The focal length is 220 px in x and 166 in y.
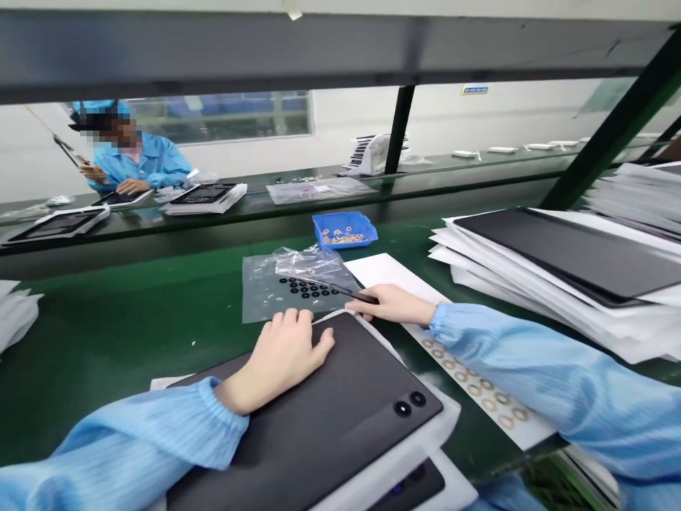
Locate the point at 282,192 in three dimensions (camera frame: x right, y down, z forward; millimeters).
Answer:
(-240, -347, 880)

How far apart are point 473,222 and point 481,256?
0.288ft

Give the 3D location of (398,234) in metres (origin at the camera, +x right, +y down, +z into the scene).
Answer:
(0.134, -0.065, 0.545)

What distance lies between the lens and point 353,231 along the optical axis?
0.571 meters

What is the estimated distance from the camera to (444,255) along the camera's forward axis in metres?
0.428

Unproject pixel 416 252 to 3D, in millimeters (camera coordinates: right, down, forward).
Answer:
(153, -9, 477)

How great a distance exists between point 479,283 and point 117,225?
1194 millimetres

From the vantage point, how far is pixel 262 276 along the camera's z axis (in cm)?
39.8

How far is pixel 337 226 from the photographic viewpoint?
0.571 metres

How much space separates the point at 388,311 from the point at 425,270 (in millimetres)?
186

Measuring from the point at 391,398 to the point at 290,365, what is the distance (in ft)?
0.349

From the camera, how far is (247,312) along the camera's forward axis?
32.4cm

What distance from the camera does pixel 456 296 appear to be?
378 mm

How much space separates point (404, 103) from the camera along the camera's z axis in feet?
2.901

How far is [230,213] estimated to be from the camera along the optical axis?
0.731 m

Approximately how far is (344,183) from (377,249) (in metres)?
0.621

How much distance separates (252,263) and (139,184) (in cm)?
104.3

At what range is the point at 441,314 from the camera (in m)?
0.259
